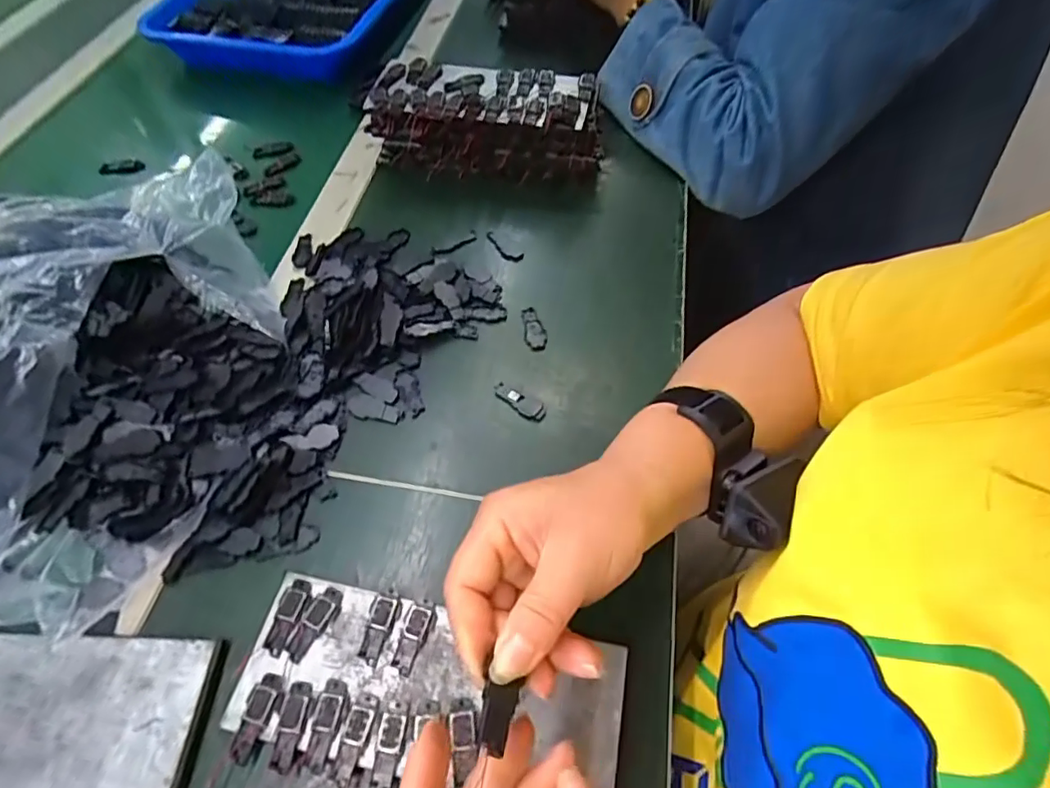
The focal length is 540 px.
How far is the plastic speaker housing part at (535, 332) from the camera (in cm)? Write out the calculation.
Edges: (531, 307), (537, 351)
Real span ≈ 3.4 cm
Span in pixels = √((537 − 531)² + (351 − 307)²) = 44 px
Depth = focal length × real span / span in pixels = 540 × 3.4 / 44 = 41.7 cm
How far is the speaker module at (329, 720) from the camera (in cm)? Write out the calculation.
Edges: (338, 679), (314, 773)
Real span ≈ 4.9 cm
Span in pixels = √((338 − 314)² + (773 − 679)²) = 97 px
Depth = focal length × real span / span in pixels = 540 × 4.9 / 97 = 27.3 cm
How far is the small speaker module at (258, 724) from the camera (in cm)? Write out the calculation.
Edges: (279, 675), (231, 758)
Real span ≈ 4.9 cm
Span in pixels = √((279 − 231)² + (758 − 675)²) = 96 px
Depth = focal length × real span / span in pixels = 540 × 4.9 / 96 = 27.6 cm
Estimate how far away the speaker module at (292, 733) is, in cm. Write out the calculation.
Edges: (306, 682), (278, 772)
Real span ≈ 4.7 cm
Span in pixels = √((306 − 278)² + (772 − 682)²) = 94 px
Depth = focal length × real span / span in pixels = 540 × 4.7 / 94 = 27.0 cm
